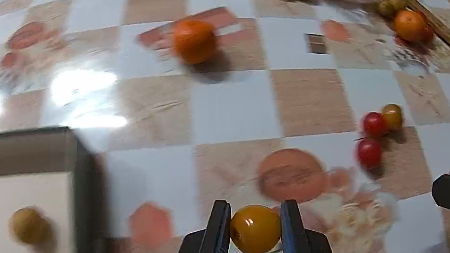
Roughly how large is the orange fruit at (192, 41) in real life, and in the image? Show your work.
Physical span ≈ 3.5 cm
Edges: (172, 43), (216, 39)
Span in the image = √((216 - 172)² + (43 - 39)²) = 44 px
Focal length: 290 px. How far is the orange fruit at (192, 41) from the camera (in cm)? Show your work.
Depth = focal length · physical span / span in the image = 290 · 3.5 / 44 = 23.1 cm
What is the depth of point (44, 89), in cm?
20.6
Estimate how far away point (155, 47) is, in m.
0.238
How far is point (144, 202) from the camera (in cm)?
18.4
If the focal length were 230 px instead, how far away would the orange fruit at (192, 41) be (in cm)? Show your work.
Depth = focal length · physical span / span in the image = 230 · 3.5 / 44 = 18.3 cm
